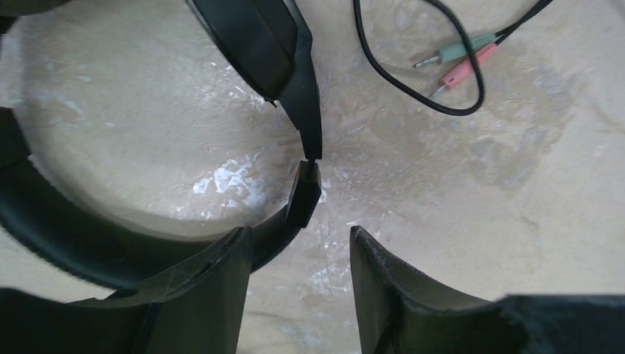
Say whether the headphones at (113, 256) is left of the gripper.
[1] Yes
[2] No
[1] Yes

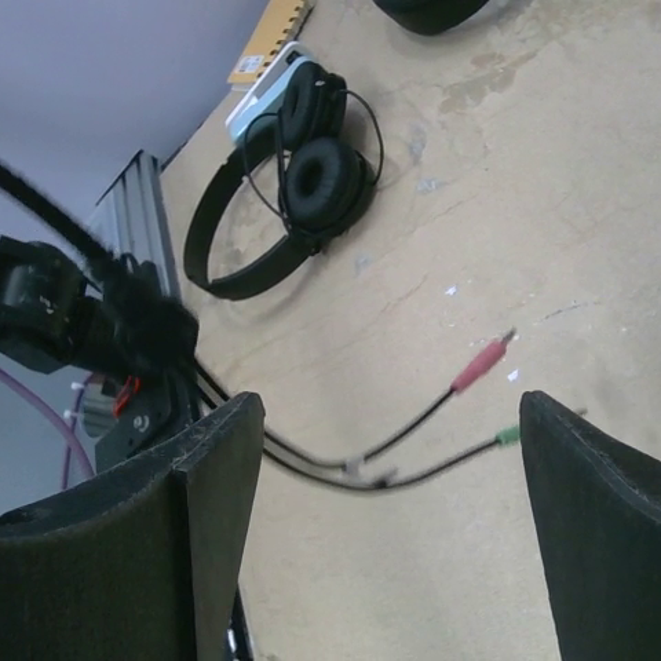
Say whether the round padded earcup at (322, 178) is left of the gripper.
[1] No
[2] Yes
[2] Yes

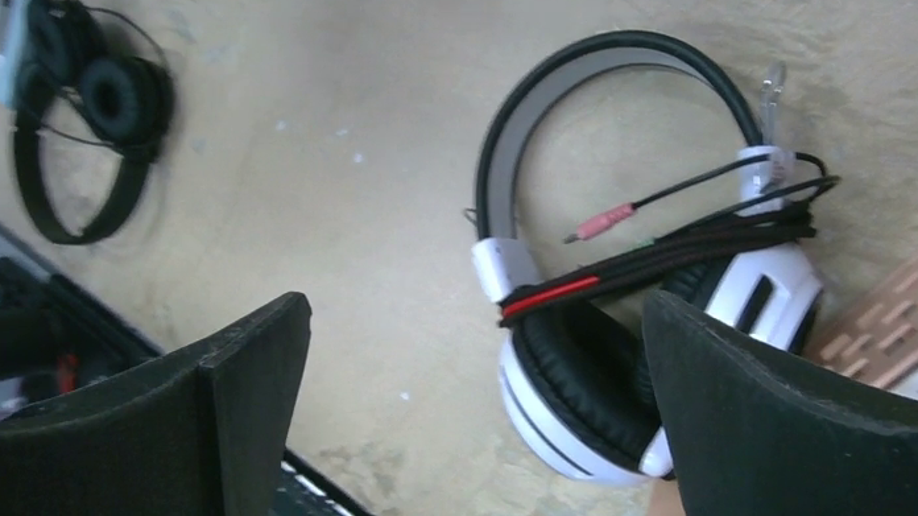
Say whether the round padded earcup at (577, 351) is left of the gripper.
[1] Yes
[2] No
[2] No

